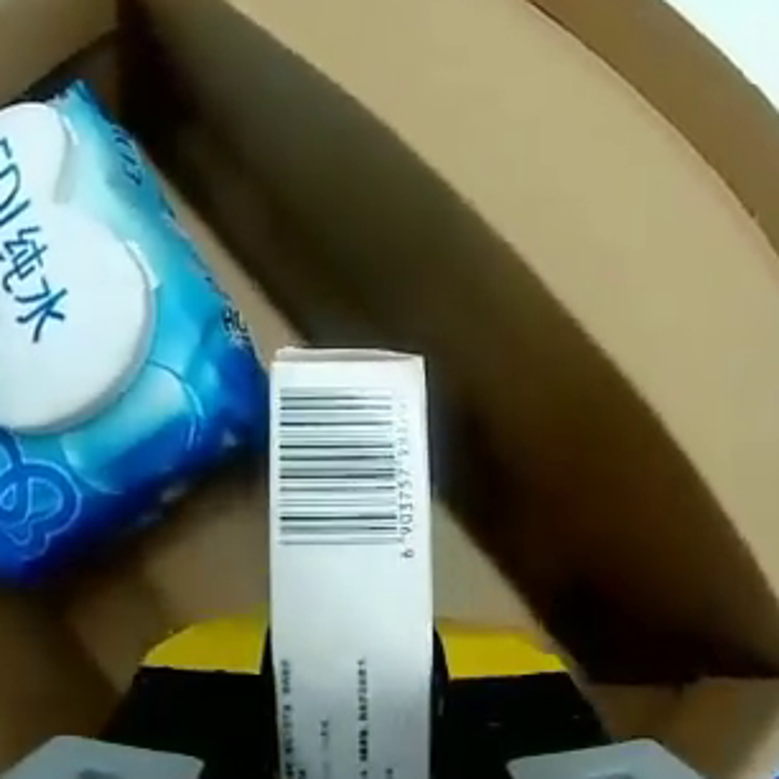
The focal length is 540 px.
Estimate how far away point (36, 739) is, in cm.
9.4
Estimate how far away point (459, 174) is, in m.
0.091
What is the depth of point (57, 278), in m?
0.114
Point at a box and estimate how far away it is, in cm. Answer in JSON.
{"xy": [439, 138], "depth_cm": 9.5}
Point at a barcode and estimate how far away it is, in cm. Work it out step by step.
Pixel: (337, 469)
Endpoints: (339, 388), (339, 543)
Apparent size = 543 - 388 = 155 px
True size ~ 2.9 cm
Distance = focal length * true size / apparent size = 540 * 2.9 / 155 = 10.1 cm
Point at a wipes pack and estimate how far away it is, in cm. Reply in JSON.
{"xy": [82, 370], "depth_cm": 10.9}
